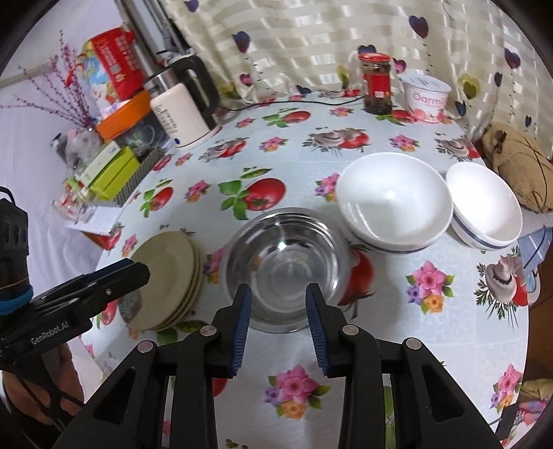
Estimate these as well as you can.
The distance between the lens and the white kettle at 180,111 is 41.6 cm.
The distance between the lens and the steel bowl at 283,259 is 24.0 cm.
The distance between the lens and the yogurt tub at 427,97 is 26.4 cm.
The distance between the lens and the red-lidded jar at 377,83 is 30.1 cm.
